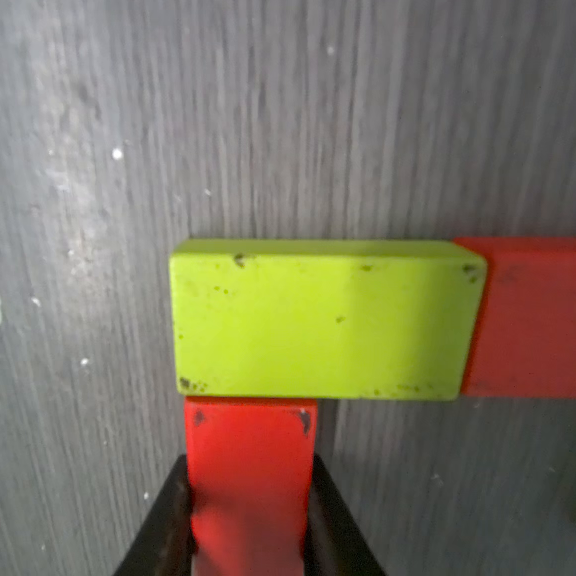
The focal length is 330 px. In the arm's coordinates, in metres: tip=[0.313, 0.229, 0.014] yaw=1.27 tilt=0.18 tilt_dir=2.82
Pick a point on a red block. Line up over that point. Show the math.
Red block: at (250, 459)
Where the gripper would land: (254, 470)
Error right in the image ≈ -0.001 m
Error up in the image ≈ 0.020 m
Image right, in the arm's axes = (cos(yaw), sin(yaw)) = (cos(1.27), sin(1.27)) = (0.296, 0.955)
Image up, in the arm's axes = (-sin(yaw), cos(yaw)) = (-0.955, 0.296)
Move = error right × image right + error up × image up = -0.001 × (0.296, 0.955) + 0.020 × (-0.955, 0.296) = (-0.019, 0.005) m
Target = tip + move = (0.313, 0.229) + (-0.019, 0.005) = (0.294, 0.234) m
Distance to move = √((-0.019)² + 0.005²) = 0.01965 m
Lined up to begin with (within 0.02 m)? 0.01965 < 0.02, so yes
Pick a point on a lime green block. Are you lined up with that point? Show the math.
Lime green block: at (325, 320)
Where the gripper would land: (254, 470)
Error right in the image ≈ 0.013 m
Error up in the image ≈ 0.051 m
Image right, in the arm's axes = (cos(yaw), sin(yaw)) = (cos(1.27), sin(1.27)) = (0.296, 0.955)
Image up, in the arm's axes = (-sin(yaw), cos(yaw)) = (-0.955, 0.296)
Move = error right × image right + error up × image up = 0.013 × (0.296, 0.955) + 0.051 × (-0.955, 0.296) = (-0.045, 0.028) m
Target = tip + move = (0.313, 0.229) + (-0.045, 0.028) = (0.268, 0.257) m
Distance to move = √((-0.045)² + 0.028²) = 0.053 m
Lined up (within 0.02 m)? 0.053 ≥ 0.02, so no
